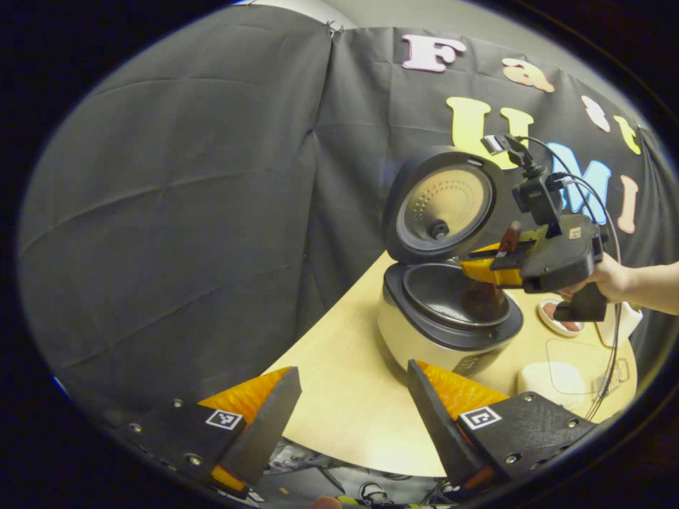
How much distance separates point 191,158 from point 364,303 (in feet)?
2.230

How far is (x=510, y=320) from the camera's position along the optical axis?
27.6 cm

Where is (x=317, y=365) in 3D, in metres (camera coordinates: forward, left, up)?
(0.381, 0.046, -0.240)

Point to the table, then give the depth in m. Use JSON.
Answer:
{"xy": [338, 396], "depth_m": 0.316}

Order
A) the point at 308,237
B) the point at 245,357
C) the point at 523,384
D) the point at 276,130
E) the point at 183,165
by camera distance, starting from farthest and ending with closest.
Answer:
1. the point at 308,237
2. the point at 245,357
3. the point at 276,130
4. the point at 183,165
5. the point at 523,384

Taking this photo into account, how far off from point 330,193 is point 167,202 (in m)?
0.640

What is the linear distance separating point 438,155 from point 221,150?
1.982ft

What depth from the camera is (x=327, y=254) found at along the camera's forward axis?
3.420 ft

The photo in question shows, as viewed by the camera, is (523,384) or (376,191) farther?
(376,191)

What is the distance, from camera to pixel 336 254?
1.024 metres

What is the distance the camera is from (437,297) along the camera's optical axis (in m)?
0.342

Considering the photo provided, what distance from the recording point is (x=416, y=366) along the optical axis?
0.410ft

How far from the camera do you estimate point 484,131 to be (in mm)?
599

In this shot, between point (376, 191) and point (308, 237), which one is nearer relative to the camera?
point (376, 191)

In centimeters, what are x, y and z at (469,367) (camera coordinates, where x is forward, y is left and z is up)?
(26.4, -19.7, -19.9)

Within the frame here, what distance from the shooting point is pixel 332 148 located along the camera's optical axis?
0.852 metres

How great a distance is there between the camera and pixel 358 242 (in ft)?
3.160

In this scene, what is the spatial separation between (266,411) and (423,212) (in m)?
0.411
